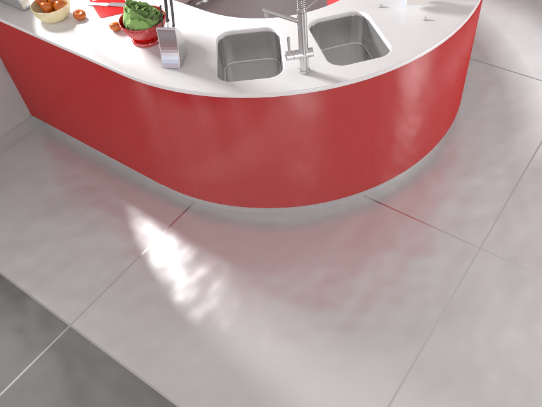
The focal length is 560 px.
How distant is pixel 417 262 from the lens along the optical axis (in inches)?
113

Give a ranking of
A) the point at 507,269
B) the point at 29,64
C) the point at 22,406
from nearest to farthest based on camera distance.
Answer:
the point at 22,406 < the point at 507,269 < the point at 29,64

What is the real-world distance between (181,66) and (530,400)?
216cm

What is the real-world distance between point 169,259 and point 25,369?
85cm

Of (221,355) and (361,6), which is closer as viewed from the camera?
(221,355)

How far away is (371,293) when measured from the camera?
2.78 metres

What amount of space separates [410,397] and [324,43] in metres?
1.79

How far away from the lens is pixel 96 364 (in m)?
2.67

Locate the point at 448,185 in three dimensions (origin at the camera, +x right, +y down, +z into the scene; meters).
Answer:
(1.02, -0.11, 3.19)

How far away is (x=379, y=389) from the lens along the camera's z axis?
97.0 inches

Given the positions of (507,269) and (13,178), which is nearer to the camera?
(507,269)

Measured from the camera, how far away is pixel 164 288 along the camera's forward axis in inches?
115

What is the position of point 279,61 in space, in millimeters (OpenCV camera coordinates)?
(46, -738, 2908)

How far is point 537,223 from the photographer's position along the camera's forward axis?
9.71ft

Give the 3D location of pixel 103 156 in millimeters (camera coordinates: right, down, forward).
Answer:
(-1066, -302, 3599)

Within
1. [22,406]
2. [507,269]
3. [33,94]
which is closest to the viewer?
[22,406]

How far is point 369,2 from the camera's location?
9.44ft

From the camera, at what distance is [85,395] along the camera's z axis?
8.44 ft

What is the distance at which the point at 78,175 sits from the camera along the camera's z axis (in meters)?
3.51

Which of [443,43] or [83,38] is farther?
[83,38]

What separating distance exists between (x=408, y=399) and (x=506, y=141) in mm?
1763

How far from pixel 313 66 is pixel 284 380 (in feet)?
4.70

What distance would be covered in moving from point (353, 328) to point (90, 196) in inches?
69.0
